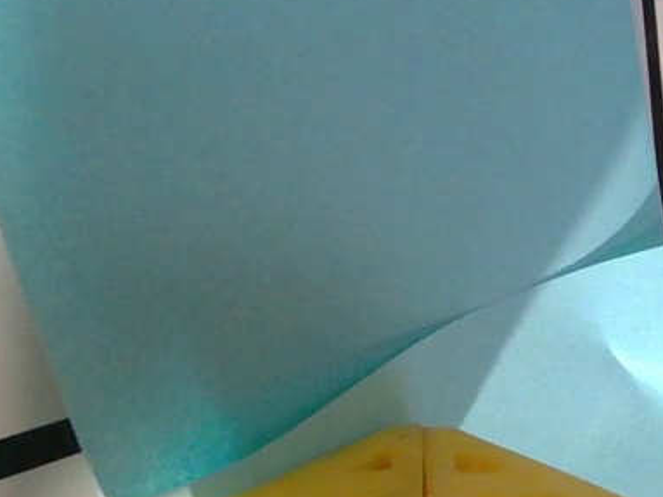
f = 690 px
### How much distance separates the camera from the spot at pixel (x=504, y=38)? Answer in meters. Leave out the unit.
0.101

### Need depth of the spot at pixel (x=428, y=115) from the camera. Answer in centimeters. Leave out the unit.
9.5

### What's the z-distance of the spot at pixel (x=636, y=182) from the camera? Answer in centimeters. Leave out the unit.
11.9

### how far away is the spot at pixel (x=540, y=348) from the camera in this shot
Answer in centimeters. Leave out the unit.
10.8

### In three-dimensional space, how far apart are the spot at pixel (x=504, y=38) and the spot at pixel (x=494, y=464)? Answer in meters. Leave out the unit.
0.062

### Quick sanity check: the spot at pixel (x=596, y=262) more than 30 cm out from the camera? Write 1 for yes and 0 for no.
0

